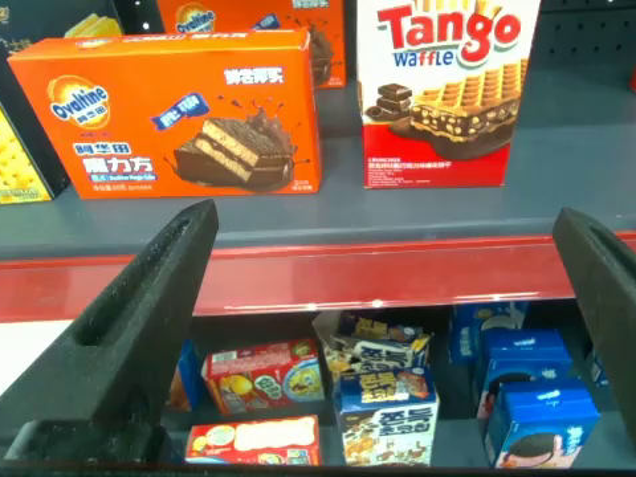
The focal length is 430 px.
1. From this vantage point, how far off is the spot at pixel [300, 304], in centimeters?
28.9 centimeters.
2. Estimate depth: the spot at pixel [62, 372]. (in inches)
2.9 inches.
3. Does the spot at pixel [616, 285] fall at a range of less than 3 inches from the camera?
No.
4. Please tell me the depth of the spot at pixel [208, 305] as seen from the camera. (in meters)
0.292 meters.
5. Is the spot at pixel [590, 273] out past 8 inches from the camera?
No.
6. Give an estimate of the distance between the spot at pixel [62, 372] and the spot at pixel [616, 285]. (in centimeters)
11.2 centimeters.
